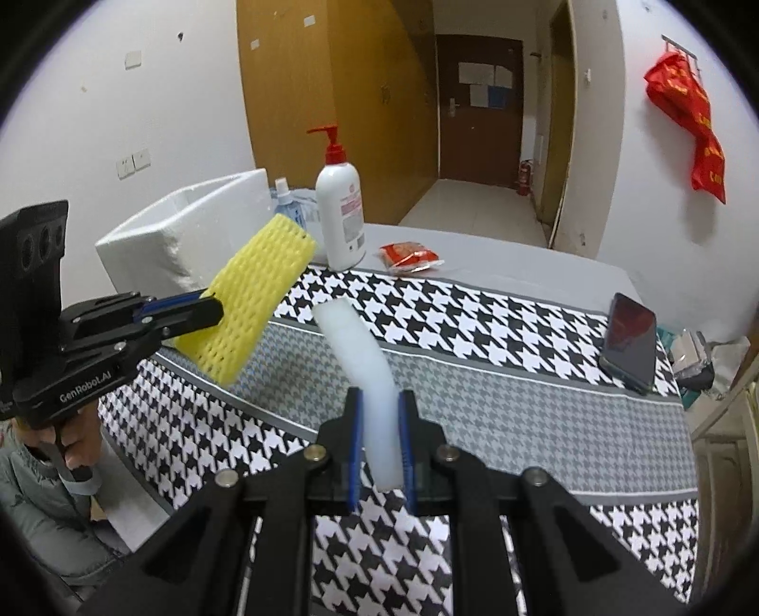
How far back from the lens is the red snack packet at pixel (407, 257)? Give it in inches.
In this image, the depth of the red snack packet at pixel (407, 257) is roughly 14.3in.
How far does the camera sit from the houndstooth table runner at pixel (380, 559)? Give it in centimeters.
The distance between the lens and the houndstooth table runner at pixel (380, 559) is 14.1cm.
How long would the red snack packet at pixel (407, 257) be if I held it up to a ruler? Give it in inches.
In real life, the red snack packet at pixel (407, 257) is about 2.8in long.
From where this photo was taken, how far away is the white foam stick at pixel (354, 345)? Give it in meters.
Seen from the camera, the white foam stick at pixel (354, 345) lies at a depth of 0.134m.
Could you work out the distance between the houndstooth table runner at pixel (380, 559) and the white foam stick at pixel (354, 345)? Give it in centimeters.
In the real scene, the houndstooth table runner at pixel (380, 559) and the white foam stick at pixel (354, 345) are separated by 14.3cm, point to point.
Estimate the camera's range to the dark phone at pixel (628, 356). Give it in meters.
The camera is separated from the dark phone at pixel (628, 356) by 0.226m.
